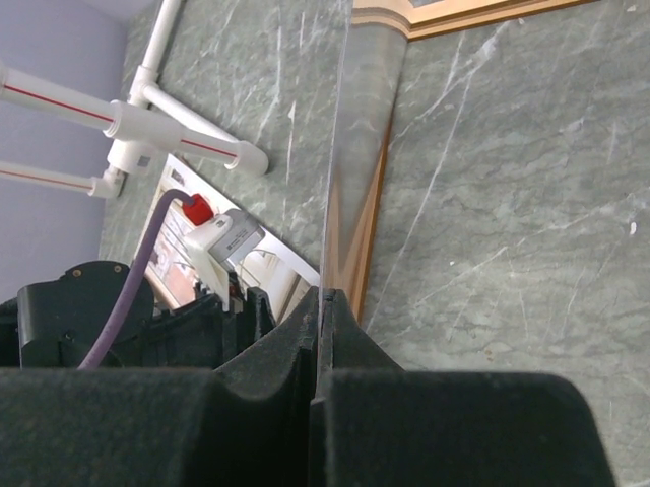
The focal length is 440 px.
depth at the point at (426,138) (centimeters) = 39.1
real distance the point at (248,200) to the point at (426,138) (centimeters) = 24.8
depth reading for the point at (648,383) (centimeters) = 26.3
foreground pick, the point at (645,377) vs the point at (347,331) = point at (347,331)
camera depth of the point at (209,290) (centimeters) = 35.2
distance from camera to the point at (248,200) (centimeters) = 55.1
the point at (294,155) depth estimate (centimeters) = 50.6
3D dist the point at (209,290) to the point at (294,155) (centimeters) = 21.4
